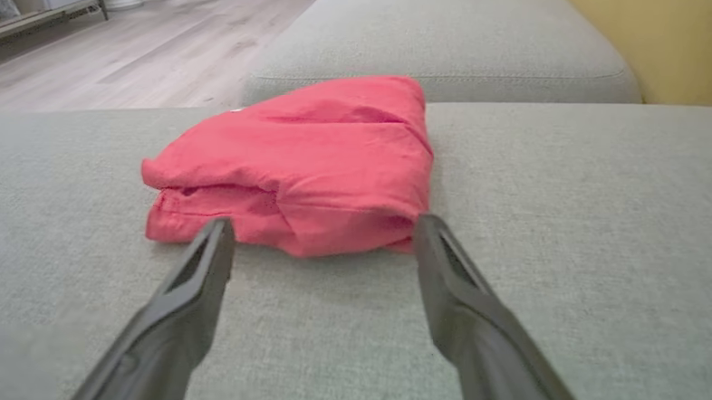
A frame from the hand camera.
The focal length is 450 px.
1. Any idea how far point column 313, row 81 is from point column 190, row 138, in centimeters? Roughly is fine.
39 centimeters
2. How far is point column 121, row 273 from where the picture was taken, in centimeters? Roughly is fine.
23 centimeters
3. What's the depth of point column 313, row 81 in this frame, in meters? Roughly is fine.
0.63 meters
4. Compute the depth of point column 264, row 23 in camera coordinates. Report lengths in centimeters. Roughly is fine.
237 centimeters
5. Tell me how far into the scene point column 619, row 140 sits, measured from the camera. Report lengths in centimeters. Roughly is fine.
34 centimeters
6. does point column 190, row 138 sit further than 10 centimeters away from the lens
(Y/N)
Y
